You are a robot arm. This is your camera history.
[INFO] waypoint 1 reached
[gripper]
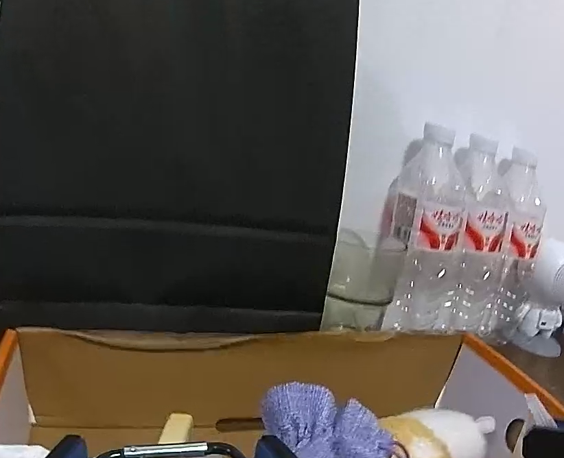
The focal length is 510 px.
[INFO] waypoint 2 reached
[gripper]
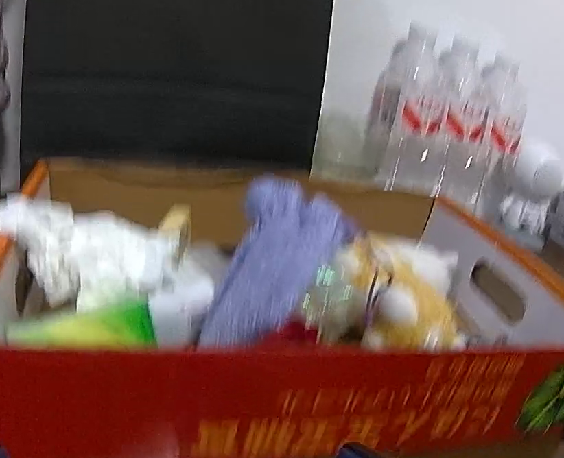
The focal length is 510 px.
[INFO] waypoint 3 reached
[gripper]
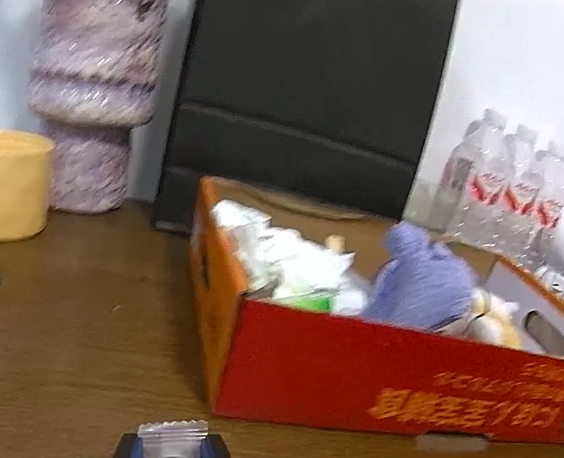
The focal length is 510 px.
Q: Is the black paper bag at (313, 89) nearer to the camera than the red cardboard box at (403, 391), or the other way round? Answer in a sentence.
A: The red cardboard box is in front.
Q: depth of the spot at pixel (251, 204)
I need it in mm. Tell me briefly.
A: Around 448 millimeters.
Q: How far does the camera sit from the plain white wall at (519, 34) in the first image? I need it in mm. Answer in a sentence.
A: Its depth is about 535 millimeters.
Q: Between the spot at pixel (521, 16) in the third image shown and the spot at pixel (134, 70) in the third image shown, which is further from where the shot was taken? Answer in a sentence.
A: My answer is the spot at pixel (521, 16) in the third image shown.
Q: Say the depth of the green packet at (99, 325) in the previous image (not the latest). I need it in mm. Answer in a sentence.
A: That's 210 millimeters.
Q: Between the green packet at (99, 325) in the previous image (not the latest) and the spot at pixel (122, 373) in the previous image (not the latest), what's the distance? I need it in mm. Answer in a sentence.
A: I get 54 millimeters.
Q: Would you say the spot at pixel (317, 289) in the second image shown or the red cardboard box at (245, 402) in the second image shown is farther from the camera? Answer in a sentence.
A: The more distant is the spot at pixel (317, 289) in the second image shown.
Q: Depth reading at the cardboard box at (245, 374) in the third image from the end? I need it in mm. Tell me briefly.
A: Depth: 324 millimeters.
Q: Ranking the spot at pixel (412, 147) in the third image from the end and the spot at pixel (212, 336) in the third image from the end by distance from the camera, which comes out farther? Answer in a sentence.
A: The spot at pixel (412, 147) in the third image from the end is further away.
